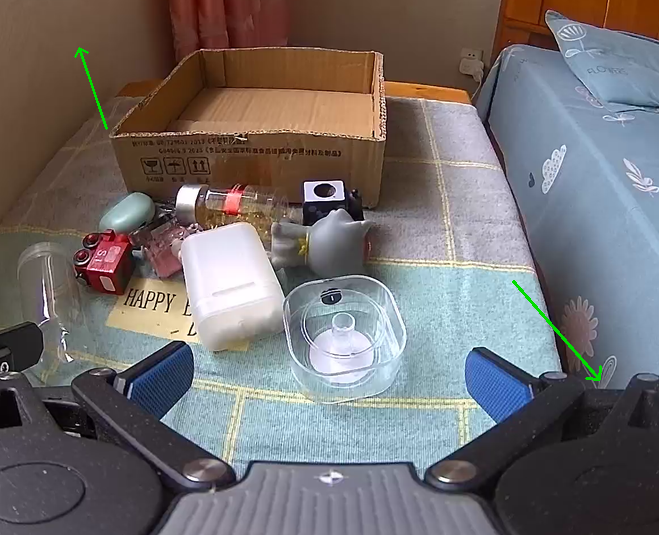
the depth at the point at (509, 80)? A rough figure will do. 111 cm
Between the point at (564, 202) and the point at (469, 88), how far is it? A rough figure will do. 84 cm
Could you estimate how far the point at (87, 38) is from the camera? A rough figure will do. 50 cm
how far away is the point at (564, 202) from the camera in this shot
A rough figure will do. 82 cm
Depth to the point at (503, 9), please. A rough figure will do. 109 cm
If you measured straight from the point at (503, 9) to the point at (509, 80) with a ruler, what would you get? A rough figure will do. 26 cm
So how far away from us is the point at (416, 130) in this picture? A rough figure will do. 50 cm
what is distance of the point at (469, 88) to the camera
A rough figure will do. 146 cm
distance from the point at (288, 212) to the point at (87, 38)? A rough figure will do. 46 cm
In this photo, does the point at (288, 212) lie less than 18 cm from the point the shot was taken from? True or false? false
